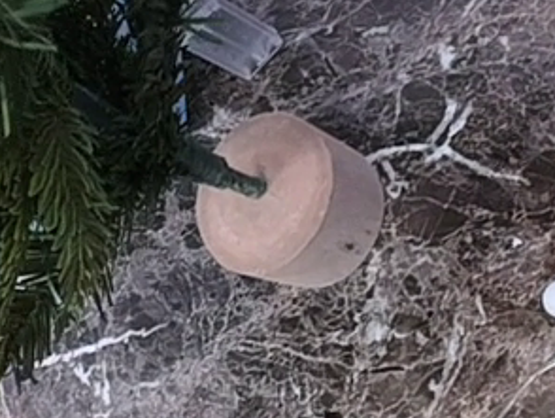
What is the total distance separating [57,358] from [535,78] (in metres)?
0.356

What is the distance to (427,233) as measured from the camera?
291 mm

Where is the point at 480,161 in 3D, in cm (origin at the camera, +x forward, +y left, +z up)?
(28.2, -9.2, 2.0)

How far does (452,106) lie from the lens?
0.974ft

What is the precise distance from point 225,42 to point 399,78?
0.367 ft

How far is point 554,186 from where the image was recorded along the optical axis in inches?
10.21

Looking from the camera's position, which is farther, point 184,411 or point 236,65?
point 236,65

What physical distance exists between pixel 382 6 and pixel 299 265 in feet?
0.499

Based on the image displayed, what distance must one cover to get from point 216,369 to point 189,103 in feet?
0.556

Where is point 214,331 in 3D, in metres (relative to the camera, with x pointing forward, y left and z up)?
(0.354, 0.035, -0.068)

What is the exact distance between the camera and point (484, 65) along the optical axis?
291mm

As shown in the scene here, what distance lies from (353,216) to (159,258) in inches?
6.08

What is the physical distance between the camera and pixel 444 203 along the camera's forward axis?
29.0 centimetres

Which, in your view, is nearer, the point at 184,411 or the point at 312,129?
the point at 312,129

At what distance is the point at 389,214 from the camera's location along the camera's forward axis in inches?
12.02

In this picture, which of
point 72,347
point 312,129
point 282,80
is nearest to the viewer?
point 312,129

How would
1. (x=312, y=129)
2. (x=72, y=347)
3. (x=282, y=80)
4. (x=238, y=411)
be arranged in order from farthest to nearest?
(x=72, y=347) > (x=282, y=80) > (x=238, y=411) > (x=312, y=129)

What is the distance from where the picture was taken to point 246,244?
10.90 inches

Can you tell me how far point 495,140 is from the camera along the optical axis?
0.921 feet

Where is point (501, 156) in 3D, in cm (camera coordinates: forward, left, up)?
(27.7, -10.0, 2.2)

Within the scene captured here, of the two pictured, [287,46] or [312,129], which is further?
[287,46]

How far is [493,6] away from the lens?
0.965ft

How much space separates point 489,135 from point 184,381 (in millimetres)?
213
